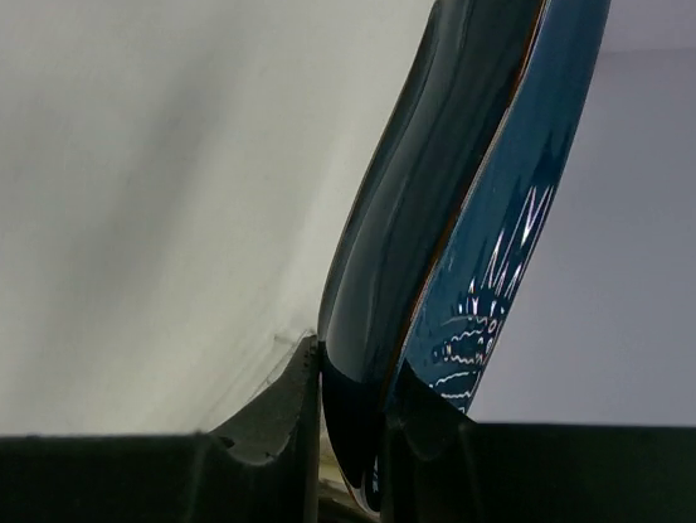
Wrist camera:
How much more depth does the spot at 662,141 have than the spot at 422,88, in cm? Just the number. -> 62.8
Give the depth of the spot at 612,328 relative to the camera. (in cm) Just the number. -> 66.2
what depth is the spot at 622,105 at
(in cm) Just the number. -> 78.6
Estimate depth: the spot at 646,366. (in cm) Just the number. -> 62.0
How far is the spot at 1,88 from me, looking through this camera, in cm? Just the number. -> 25.0
What depth would a depth sensor at the camera report for the spot at 298,385, in cm? Just the number. -> 10.4
